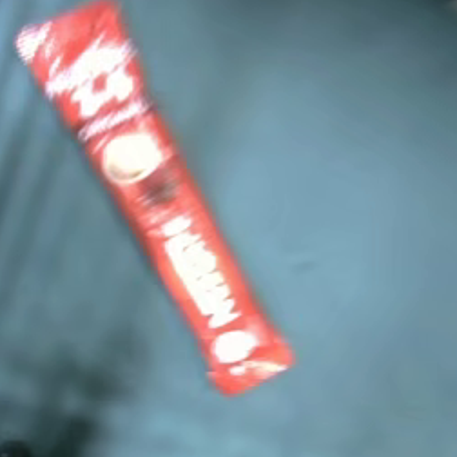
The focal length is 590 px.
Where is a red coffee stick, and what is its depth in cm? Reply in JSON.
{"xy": [75, 48], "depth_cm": 19.6}
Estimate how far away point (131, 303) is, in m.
0.23
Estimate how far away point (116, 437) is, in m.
0.25
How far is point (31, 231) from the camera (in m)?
0.21
